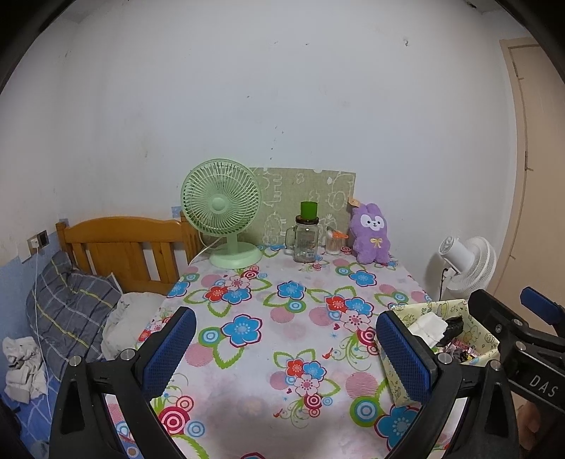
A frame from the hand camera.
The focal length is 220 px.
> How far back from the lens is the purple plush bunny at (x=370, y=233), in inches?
Around 27 in.
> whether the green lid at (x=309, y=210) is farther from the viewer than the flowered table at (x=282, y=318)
Yes
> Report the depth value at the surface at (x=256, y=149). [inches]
Close to 27 in.
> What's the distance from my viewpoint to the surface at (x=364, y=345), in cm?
About 37 cm from the camera.
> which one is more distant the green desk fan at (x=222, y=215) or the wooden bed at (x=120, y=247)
The wooden bed is the more distant one.
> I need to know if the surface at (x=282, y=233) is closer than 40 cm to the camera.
No
